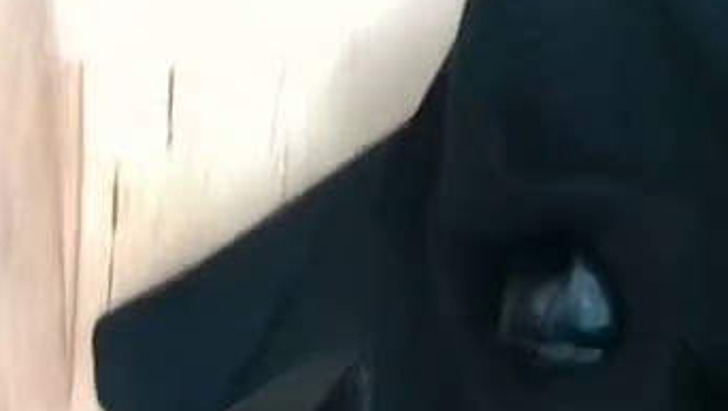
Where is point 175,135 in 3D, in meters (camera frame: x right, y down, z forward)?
(-0.035, -0.013, 0.139)

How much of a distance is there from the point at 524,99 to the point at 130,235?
0.082 meters

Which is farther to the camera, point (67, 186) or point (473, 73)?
point (67, 186)

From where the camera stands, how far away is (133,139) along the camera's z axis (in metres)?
0.139

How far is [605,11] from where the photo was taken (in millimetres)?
105

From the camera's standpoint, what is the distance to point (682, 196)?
0.110 metres

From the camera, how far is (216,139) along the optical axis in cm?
13.9

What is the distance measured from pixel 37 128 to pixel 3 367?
4.9 centimetres

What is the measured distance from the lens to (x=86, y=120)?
139 millimetres

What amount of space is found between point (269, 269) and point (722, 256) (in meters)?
0.081

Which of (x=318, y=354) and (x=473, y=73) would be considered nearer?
(x=473, y=73)

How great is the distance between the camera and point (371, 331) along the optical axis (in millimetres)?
128

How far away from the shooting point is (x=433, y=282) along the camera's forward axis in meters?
0.121

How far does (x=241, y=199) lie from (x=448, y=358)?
51 mm

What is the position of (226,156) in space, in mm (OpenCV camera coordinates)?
(-26, -9, 139)

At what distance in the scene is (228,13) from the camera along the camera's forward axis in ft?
0.442

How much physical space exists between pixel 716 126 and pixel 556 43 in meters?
0.032

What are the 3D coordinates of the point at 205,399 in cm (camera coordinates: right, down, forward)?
(-3.0, 3.8, 13.8)

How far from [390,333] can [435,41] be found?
0.183 feet

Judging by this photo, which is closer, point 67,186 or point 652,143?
point 652,143

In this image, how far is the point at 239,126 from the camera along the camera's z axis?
138 millimetres
